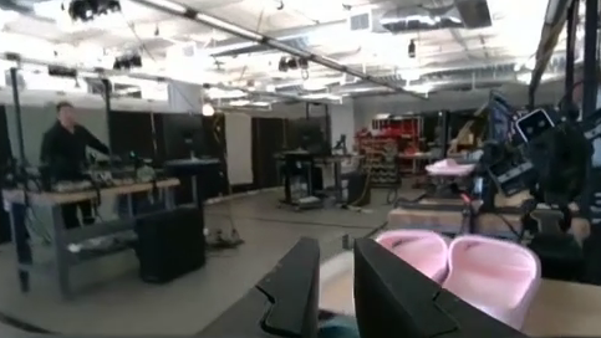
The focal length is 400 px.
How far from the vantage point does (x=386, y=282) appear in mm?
77

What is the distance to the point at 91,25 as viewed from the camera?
4923mm

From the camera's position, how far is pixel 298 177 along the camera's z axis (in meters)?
5.74

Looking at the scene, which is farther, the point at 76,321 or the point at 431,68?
the point at 431,68

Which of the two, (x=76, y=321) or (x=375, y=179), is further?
(x=375, y=179)

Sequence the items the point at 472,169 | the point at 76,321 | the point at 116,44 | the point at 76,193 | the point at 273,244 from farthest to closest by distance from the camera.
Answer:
the point at 116,44
the point at 273,244
the point at 76,193
the point at 76,321
the point at 472,169

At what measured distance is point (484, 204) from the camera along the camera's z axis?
1816 millimetres

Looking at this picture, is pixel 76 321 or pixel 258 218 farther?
pixel 258 218

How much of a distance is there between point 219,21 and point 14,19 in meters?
2.37

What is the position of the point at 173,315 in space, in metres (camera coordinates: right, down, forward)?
(-0.895, 1.031, 2.797)

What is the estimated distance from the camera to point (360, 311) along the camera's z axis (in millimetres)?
93

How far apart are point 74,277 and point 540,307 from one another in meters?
4.06

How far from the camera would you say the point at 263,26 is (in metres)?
5.08

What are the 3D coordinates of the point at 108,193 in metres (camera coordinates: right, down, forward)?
(-1.595, 0.204, 3.356)

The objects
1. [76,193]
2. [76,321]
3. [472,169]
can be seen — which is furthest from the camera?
[76,193]

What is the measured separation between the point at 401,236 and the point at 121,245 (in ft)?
11.91

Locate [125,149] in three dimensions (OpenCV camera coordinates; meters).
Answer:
(-1.704, -0.185, 3.937)

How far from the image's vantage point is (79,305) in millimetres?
3016

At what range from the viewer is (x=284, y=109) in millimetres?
5706

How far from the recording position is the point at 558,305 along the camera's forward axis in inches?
16.46

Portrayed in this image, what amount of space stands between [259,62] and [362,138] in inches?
68.63

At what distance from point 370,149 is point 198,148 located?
2293 millimetres

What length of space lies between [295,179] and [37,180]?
3241 mm
